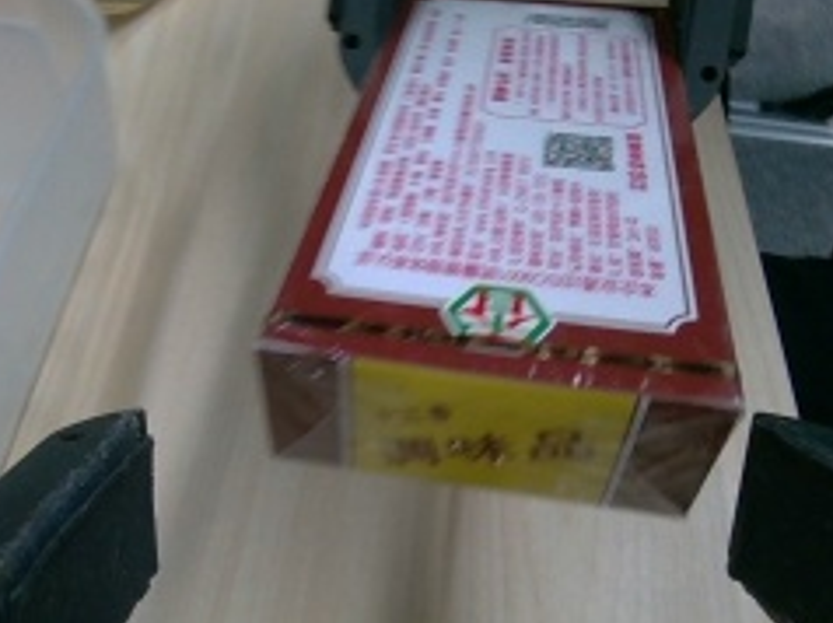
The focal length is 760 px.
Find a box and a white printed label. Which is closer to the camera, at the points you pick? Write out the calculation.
Box: at (498, 341), depth ≈ 9.8 cm
White printed label: at (516, 176), depth ≈ 12.2 cm
Compare the depths: 9.8 < 12.2
Answer: box
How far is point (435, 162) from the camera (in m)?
0.125
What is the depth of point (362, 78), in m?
0.161
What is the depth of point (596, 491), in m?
0.105
